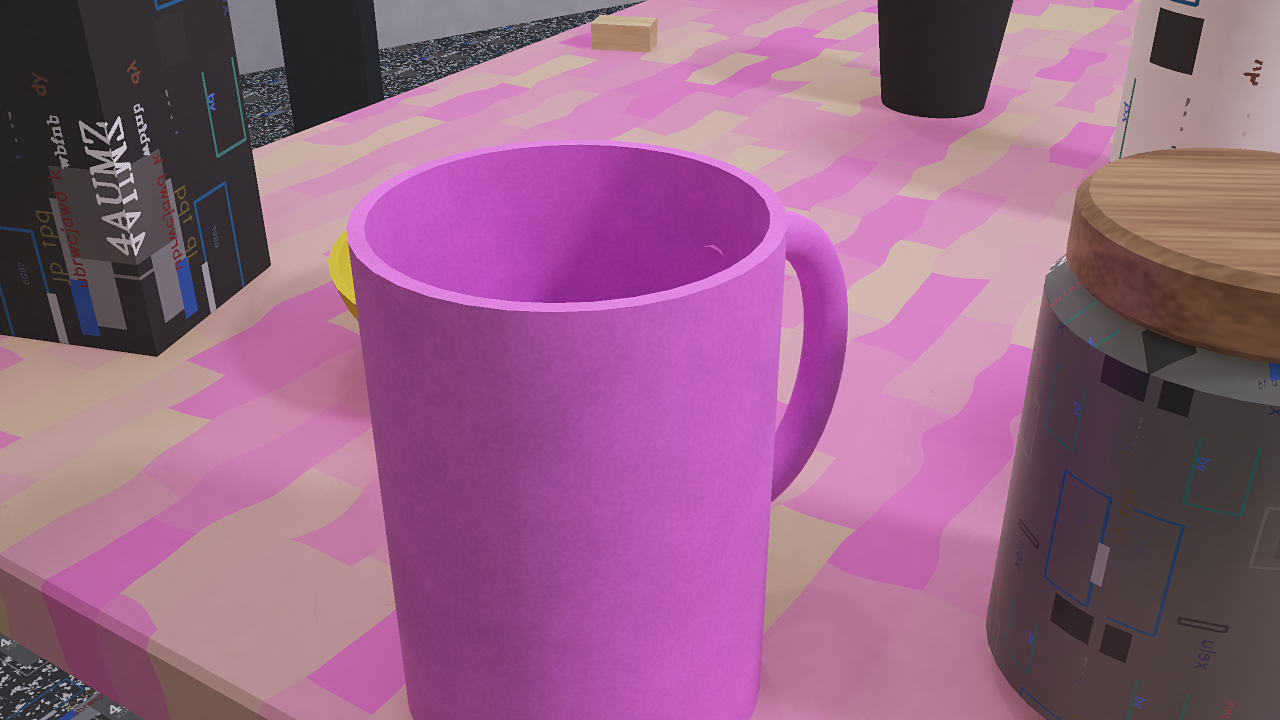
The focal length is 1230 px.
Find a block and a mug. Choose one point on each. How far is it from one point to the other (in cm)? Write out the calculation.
Block: at (624, 33), depth ≈ 69.8 cm
Mug: at (586, 422), depth ≈ 19.4 cm
Gap across the image ≈ 19.5 cm
Depth gap = 69.8 − 19.4 = 50.4 cm
Total distance = √(gap across the image² + depth gap²) = √(19.5² + 50.4²) = 54.0 cm
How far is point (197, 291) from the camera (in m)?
0.408
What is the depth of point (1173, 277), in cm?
19.8
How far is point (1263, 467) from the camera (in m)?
0.201
